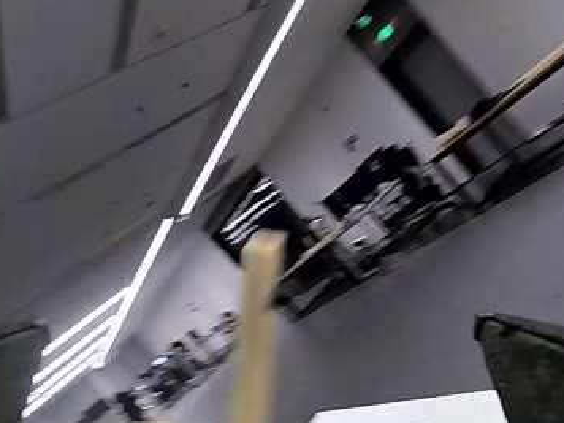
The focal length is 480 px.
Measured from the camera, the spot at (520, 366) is 3 in away.
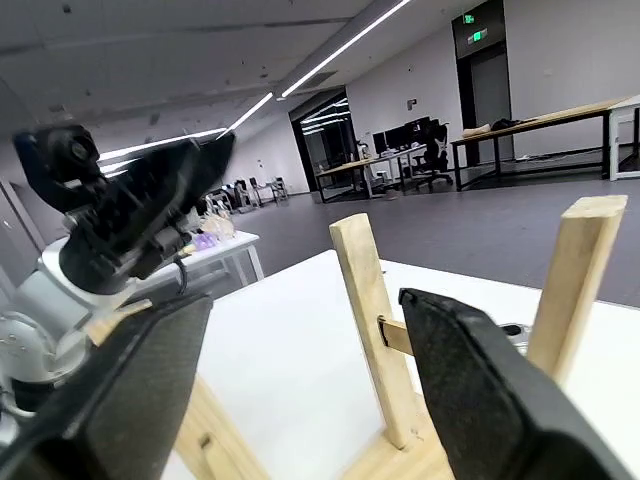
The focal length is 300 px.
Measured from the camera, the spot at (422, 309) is 3 in away.
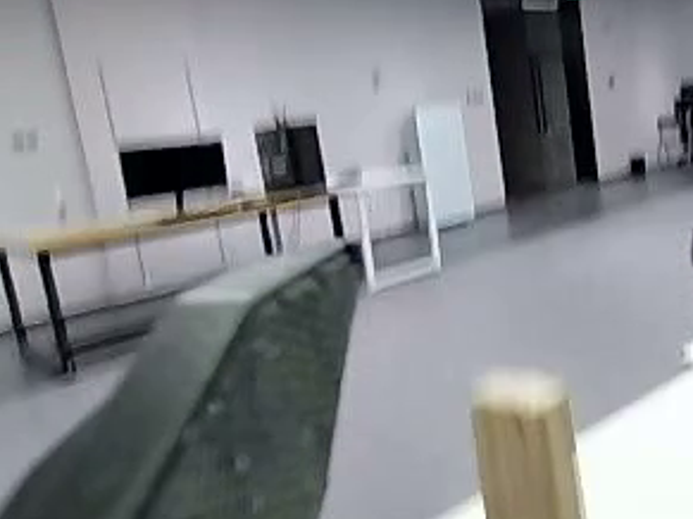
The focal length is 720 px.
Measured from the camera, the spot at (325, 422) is 4 in away.
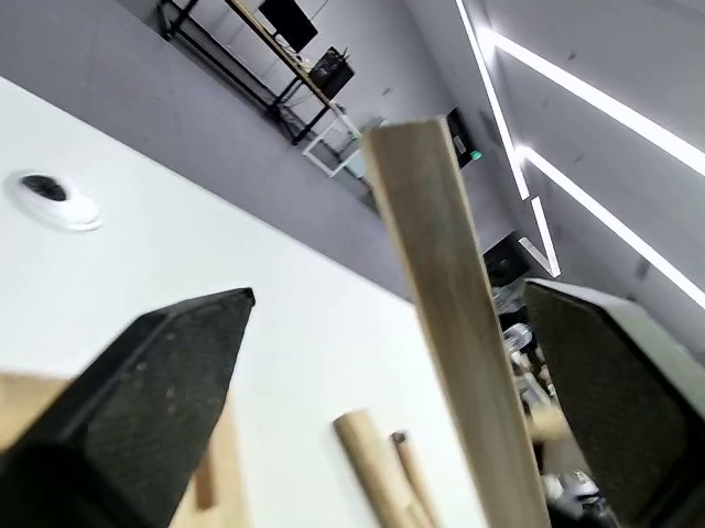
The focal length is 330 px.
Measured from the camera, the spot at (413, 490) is 16 in away.
